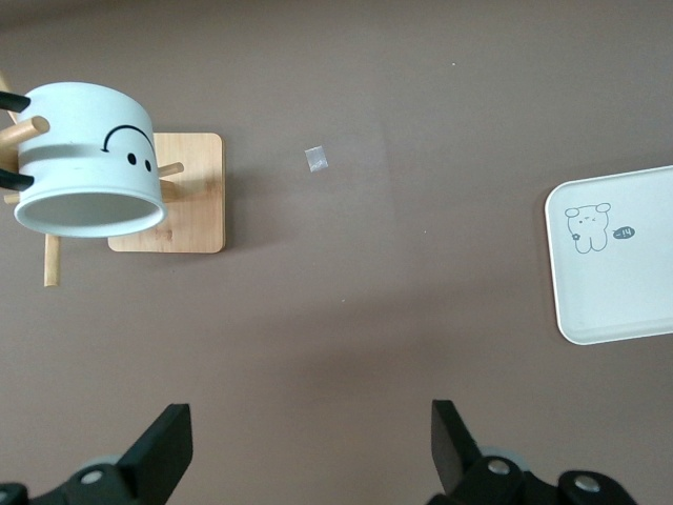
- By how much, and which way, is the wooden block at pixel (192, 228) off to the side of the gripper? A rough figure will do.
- left by 190 millimeters
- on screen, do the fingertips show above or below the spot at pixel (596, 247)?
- below
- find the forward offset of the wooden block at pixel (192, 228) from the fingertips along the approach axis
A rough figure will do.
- approximately 394 millimeters
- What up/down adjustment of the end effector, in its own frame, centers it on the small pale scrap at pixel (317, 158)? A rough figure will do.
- up by 160 millimeters
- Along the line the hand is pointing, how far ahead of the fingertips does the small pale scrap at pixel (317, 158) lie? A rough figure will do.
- approximately 395 millimeters
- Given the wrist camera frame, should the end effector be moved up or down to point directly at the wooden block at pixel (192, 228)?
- up
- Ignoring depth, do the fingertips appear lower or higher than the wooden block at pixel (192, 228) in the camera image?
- lower
